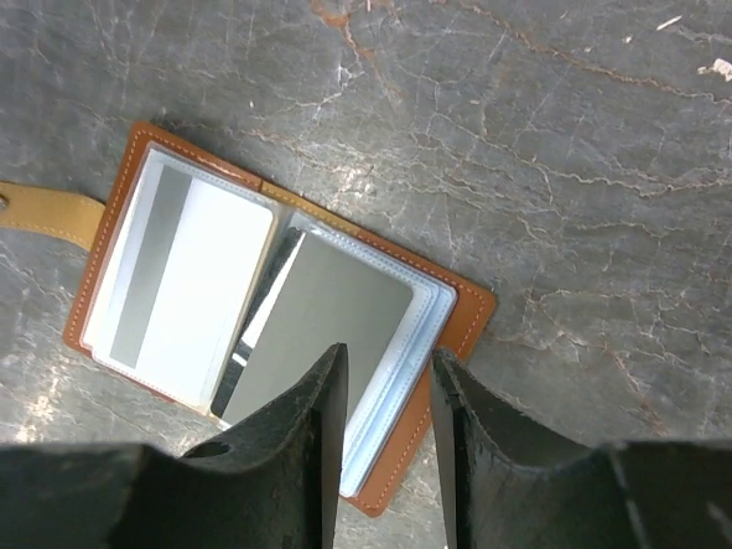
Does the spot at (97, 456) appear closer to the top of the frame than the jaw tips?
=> No.
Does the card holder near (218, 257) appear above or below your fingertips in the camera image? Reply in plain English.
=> The card holder near (218, 257) appears above the fingertips in the camera image.
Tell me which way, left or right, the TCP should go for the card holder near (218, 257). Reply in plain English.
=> That's left.
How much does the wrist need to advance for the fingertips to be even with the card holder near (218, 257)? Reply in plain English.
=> Approx. 2.1 in.
